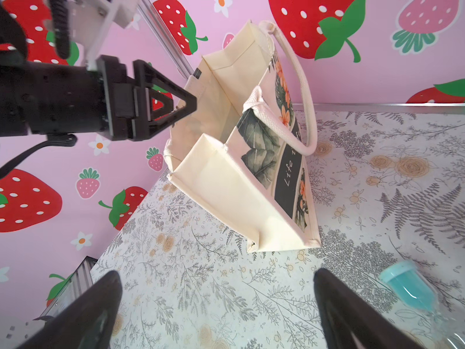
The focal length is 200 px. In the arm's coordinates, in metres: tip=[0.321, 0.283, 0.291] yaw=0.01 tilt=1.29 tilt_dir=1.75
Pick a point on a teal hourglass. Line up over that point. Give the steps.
Teal hourglass: pixel (407, 287)
Where the gripper would land: (319, 347)
Error right in the picture ≈ 0.119 m
Error up in the picture ≈ 0.044 m
Picture right, in the arm's axes = (cos(yaw), sin(yaw)) = (cos(0.01), sin(0.01)) = (1.000, 0.010)
Picture up, in the arm's axes = (-sin(yaw), cos(yaw)) = (-0.010, 1.000)
Move = error right × picture right + error up × picture up = 0.119 × (1.000, 0.010) + 0.044 × (-0.010, 1.000) = (0.119, 0.045) m
New position = tip + move = (0.321, 0.283) + (0.119, 0.045) = (0.440, 0.328) m
Distance to move = √(0.119² + 0.045²) = 0.127 m
Already lined up (within 0.02 m)? 0.127 ≥ 0.02, so no
